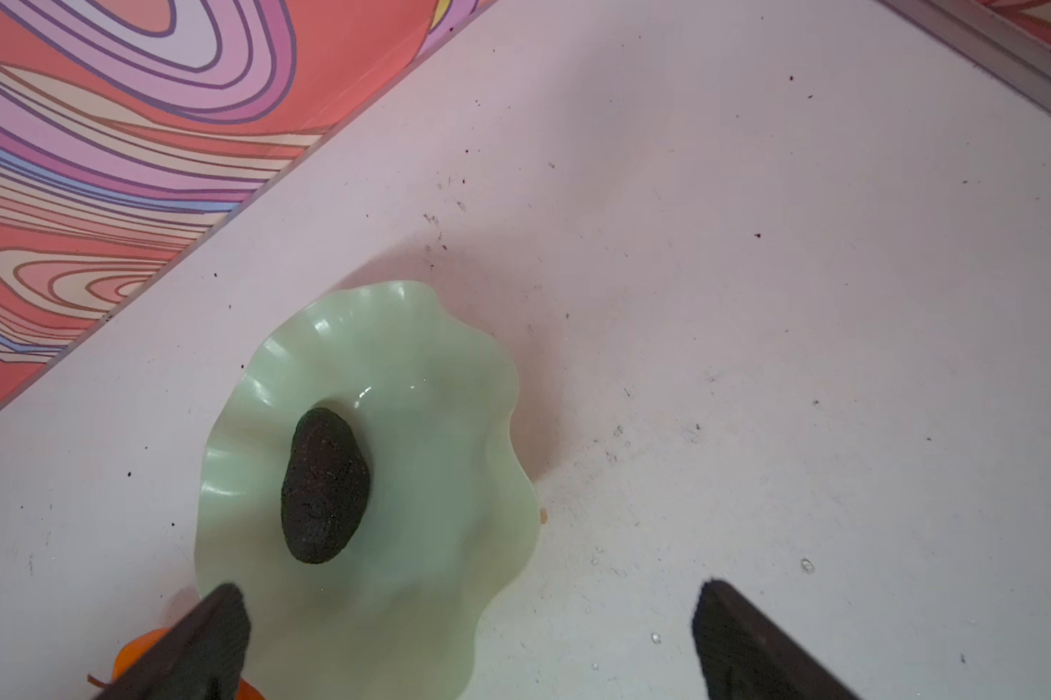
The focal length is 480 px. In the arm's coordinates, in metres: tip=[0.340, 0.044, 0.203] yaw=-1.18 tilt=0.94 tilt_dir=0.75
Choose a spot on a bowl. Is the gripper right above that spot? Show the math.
Bowl: pixel (365, 624)
Spot straight below the gripper: (616, 568)
Gap right in the image ≈ -0.142 m
Gap up in the image ≈ -0.028 m
Image right, in the arm's axes = (cos(yaw), sin(yaw)) = (cos(-1.18), sin(-1.18)) = (0.381, -0.925)
Image up, in the arm's axes = (-sin(yaw), cos(yaw)) = (0.925, 0.381)
Move = gap right · image right + gap up · image up = -0.142 · (0.381, -0.925) + (-0.028) · (0.925, 0.381) = (-0.080, 0.121) m
Goal = tip + move = (0.340, 0.044) + (-0.080, 0.121) = (0.260, 0.165) m
Distance to move = √((-0.080)² + 0.121²) = 0.145 m
Lined up (within 0.02 m)? 0.145 ≥ 0.02, so no
